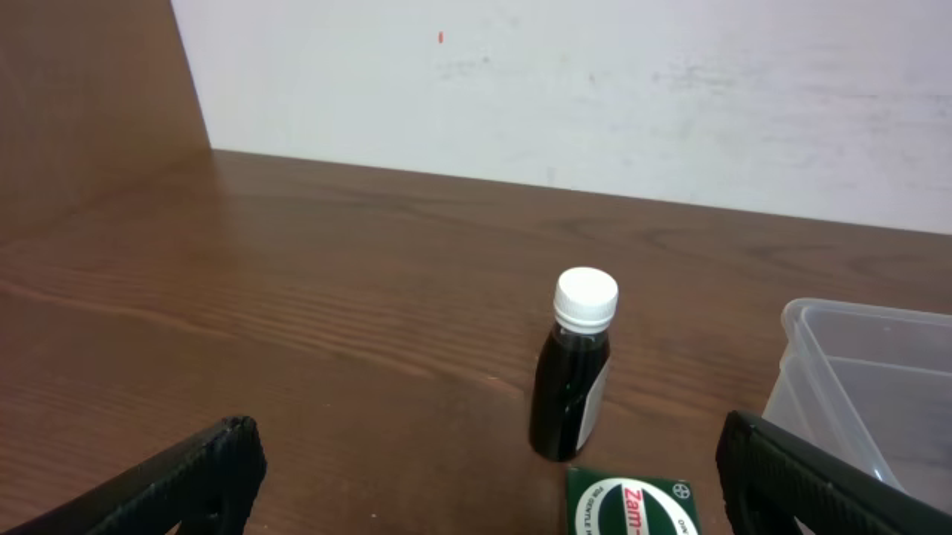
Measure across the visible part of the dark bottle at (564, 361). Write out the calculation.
True span ~ 3.6 cm
Endpoints: (539, 356), (607, 372)
Span in pixels = sqrt((607 - 539)**2 + (372 - 356)**2) = 70 px
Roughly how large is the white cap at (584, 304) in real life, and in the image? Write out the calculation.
True span ~ 3.4 cm
Endpoints: (580, 333), (591, 267)
Span in pixels = sqrt((591 - 580)**2 + (333 - 267)**2) = 67 px
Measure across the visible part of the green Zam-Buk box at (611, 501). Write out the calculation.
True span ~ 6.1 cm
Endpoints: (567, 501), (692, 501)
Span in pixels = 692 - 567 = 125 px
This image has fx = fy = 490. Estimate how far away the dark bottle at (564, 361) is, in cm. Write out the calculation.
Depth = focal length * true span / span in pixels = 490 * 3.6 / 70 = 25.2 cm
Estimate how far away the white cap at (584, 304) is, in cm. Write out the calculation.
Depth = focal length * true span / span in pixels = 490 * 3.4 / 67 = 24.9 cm
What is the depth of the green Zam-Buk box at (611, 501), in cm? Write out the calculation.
Depth = focal length * true span / span in pixels = 490 * 6.1 / 125 = 23.9 cm
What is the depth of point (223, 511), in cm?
8.3
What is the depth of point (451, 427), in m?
0.294
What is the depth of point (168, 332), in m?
0.360
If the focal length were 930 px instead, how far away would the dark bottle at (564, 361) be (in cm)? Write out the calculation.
Depth = focal length * true span / span in pixels = 930 * 3.6 / 70 = 47.8 cm
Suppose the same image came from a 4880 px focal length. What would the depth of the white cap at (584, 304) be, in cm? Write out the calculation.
Depth = focal length * true span / span in pixels = 4880 * 3.4 / 67 = 247.6 cm
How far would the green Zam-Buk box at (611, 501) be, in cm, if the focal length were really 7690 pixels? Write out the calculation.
Depth = focal length * true span / span in pixels = 7690 * 6.1 / 125 = 375.3 cm
